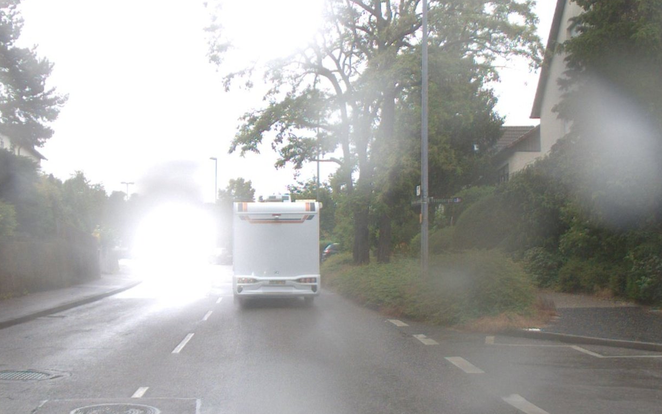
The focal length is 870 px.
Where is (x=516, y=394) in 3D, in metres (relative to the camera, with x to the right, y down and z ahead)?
(2.01, 1.95, 9.57)

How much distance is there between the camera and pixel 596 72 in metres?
24.9

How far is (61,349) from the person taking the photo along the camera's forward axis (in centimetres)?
1275

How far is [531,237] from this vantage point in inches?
1040

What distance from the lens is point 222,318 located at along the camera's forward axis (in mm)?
18634

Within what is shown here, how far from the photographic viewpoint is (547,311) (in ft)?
60.2

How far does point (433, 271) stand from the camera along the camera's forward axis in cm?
2120

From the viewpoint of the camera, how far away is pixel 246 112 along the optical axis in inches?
1207

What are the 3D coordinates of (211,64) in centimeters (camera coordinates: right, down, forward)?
(-435, -495, 3176)

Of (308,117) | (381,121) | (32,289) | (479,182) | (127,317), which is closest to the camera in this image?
(127,317)

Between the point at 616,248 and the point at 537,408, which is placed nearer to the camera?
the point at 537,408

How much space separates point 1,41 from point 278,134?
13.3m

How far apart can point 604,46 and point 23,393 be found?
16483 millimetres

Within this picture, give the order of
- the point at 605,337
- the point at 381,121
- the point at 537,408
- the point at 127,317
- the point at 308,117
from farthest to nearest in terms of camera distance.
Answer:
the point at 381,121
the point at 308,117
the point at 127,317
the point at 605,337
the point at 537,408

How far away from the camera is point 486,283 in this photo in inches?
683

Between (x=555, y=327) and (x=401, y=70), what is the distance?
11.8 m

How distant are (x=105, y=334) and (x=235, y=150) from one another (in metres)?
15.8

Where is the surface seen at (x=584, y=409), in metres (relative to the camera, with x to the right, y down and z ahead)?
(2.49, 1.91, 8.72)

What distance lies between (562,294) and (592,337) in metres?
8.13

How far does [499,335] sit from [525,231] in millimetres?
11214

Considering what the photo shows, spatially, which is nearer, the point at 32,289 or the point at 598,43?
the point at 598,43

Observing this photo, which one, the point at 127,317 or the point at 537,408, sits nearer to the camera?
the point at 537,408

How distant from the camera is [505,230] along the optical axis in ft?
105
